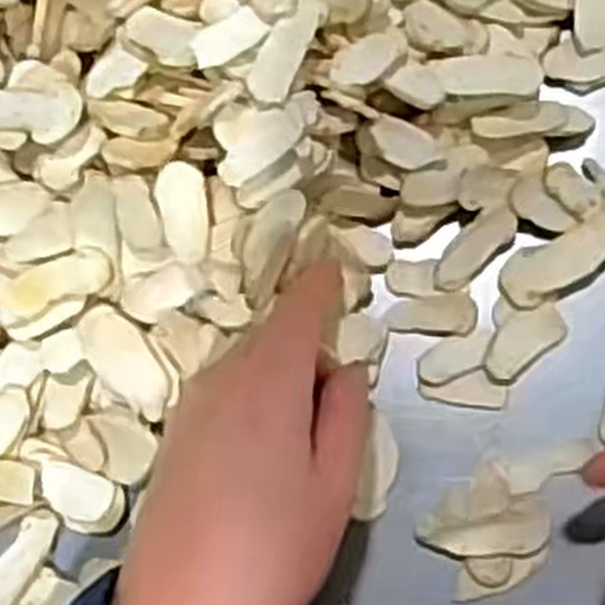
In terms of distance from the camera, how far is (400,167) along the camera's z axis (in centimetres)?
38.8

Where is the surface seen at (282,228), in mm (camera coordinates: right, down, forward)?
(-7, -26, 364)

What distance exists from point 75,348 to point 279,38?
13.7 centimetres

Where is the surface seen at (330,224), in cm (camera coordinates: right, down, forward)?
(1.1, -2.9, 38.8)

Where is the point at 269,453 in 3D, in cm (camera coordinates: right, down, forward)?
(-1.0, 4.6, 31.9)

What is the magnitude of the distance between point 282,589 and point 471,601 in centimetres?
10.4

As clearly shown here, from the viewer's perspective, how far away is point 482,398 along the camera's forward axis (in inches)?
15.56

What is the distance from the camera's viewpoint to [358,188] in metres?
0.392

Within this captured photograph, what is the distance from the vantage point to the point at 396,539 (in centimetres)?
39.6

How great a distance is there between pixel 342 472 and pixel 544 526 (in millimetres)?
95

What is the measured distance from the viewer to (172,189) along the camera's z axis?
0.369 m

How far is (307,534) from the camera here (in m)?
0.321

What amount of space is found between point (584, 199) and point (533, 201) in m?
0.019

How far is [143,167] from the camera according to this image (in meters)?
0.370

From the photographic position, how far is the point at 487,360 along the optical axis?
39.5cm

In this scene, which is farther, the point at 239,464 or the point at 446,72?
the point at 446,72

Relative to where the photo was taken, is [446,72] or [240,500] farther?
[446,72]

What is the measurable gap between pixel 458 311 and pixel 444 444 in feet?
0.169

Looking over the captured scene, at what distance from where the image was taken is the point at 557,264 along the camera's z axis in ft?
1.286
